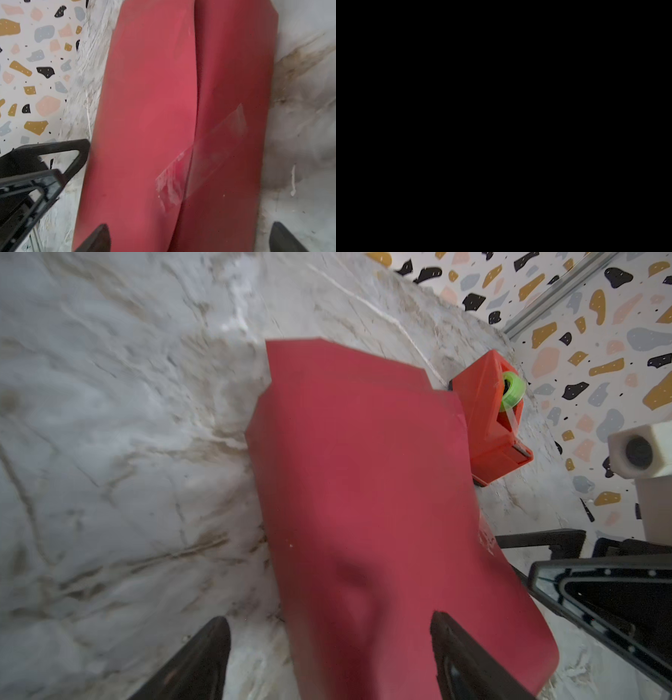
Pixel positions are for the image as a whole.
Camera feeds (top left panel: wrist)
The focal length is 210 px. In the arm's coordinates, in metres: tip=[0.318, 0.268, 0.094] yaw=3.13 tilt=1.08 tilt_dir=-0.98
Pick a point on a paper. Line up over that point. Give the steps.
Paper: pixel (179, 91)
Spot straight below the gripper: (204, 230)
Gap right in the picture ≈ 0.001 m
Gap up in the picture ≈ 0.063 m
Picture right, in the arm's axes = (cos(yaw), sin(yaw)) = (cos(3.13), sin(3.13)) = (-1.000, 0.012)
Picture up, in the arm's axes = (-sin(yaw), cos(yaw)) = (-0.012, -1.000)
Move = gap right × picture right + gap up × picture up = 0.001 × (-1.000, 0.012) + 0.063 × (-0.012, -1.000) = (-0.002, -0.063) m
Goal = tip + move = (0.318, 0.268) + (-0.002, -0.063) = (0.316, 0.205) m
Distance to move = √((-0.002)² + (-0.063)²) = 0.063 m
Lined up already (within 0.02 m)? 0.063 ≥ 0.02, so no
